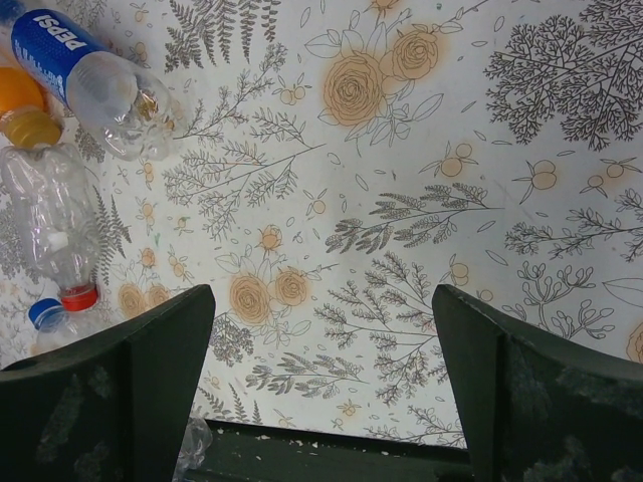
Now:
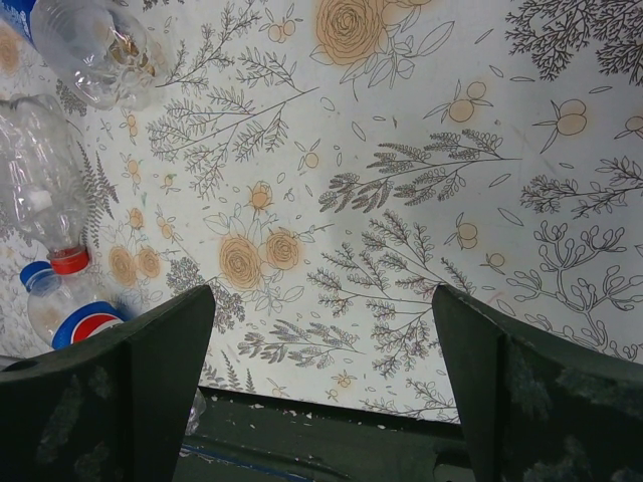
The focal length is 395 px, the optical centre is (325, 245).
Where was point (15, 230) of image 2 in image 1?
[22, 268]
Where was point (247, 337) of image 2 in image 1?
[255, 370]
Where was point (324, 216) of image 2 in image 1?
[330, 256]
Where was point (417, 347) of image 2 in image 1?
[417, 376]
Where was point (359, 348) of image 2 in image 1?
[363, 378]
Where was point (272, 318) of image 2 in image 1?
[280, 351]
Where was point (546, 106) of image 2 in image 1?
[522, 165]
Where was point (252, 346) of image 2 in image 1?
[260, 379]
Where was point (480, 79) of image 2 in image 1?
[466, 141]
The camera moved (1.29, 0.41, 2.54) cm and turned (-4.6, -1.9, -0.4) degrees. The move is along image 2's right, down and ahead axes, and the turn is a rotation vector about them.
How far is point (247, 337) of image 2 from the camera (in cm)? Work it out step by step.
In image 1: (255, 370)
Lens distortion: small
Without the rotation = (255, 370) rotated by (4.6, 1.9, 0.4) degrees = (269, 335)
Shift in x = 269 - 247 = 22 px
Pixels from centre = 269 - 325 = -56 px
Depth = (focal length * move right - pixels from centre * move ahead) / shift = (395 * 1.29 - (-56) * 2.54) / 22 = (509.55 - (-142.24)) / 22 = 651.79 / 22 = 29.6 cm
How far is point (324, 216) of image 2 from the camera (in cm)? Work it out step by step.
In image 1: (330, 256)
Lens distortion: small
Without the rotation = (330, 256) rotated by (4.6, 1.9, 0.4) degrees = (343, 224)
Shift in x = 343 - 324 = 19 px
Pixels from centre = 343 - 325 = 18 px
Depth = (focal length * move right - pixels from centre * move ahead) / shift = (395 * 1.29 - 18 * 2.54) / 19 = (509.55 - 45.72) / 19 = 463.83 / 19 = 24.4 cm
